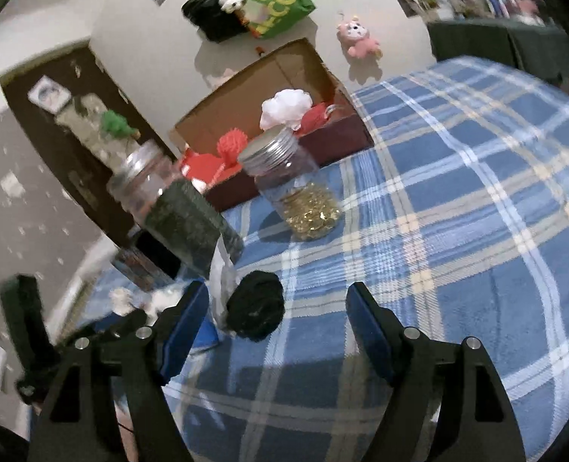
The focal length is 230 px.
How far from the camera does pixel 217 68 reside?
105.1 cm

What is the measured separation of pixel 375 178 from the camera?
0.176m

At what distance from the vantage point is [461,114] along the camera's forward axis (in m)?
0.162

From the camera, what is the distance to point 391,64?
2.961ft

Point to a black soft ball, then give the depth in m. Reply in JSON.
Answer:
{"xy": [255, 310], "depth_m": 0.134}

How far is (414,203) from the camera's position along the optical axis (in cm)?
13.4

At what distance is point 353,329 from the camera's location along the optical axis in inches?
4.15

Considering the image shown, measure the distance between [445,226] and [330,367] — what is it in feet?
0.321

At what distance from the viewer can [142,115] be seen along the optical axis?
129.2 centimetres

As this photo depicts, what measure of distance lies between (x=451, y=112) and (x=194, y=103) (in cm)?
145.1

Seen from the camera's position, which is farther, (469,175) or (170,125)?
(170,125)

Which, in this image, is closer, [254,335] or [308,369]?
[308,369]

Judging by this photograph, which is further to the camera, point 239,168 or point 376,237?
point 239,168

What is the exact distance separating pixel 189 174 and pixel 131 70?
54.85 inches

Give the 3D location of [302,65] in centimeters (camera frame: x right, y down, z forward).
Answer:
(3.6, -30.9, 35.5)

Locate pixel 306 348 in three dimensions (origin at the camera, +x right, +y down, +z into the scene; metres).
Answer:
(0.012, 0.062, 0.113)

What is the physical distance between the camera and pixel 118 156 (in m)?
1.043

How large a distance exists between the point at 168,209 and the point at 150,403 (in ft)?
0.478
